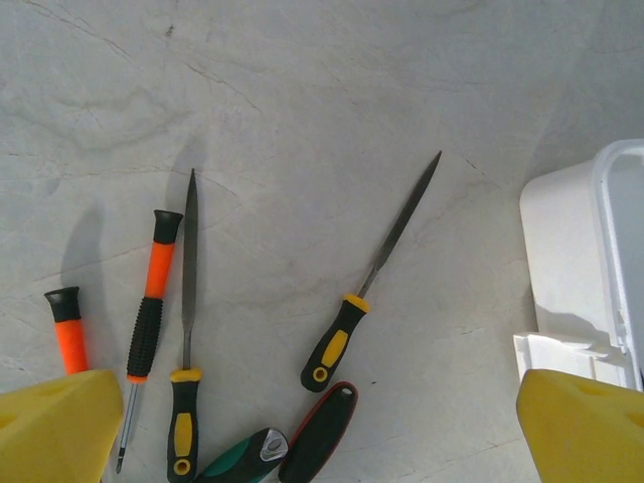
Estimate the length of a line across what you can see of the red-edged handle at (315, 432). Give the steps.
True size ≈ 2.4 cm
Endpoints: (302, 423), (336, 446)
Size in the image = √((336 − 302)² + (446 − 423)²) = 41 px
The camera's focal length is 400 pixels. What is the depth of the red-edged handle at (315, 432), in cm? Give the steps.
Distance from the camera = focal length × true size / size in the image = 400 × 2.4 / 41 = 23.4 cm
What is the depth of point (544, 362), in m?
0.254
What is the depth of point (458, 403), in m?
0.261
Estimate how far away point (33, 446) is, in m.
0.066
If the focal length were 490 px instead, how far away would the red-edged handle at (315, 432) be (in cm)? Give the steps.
Distance from the camera = focal length × true size / size in the image = 490 × 2.4 / 41 = 28.7 cm
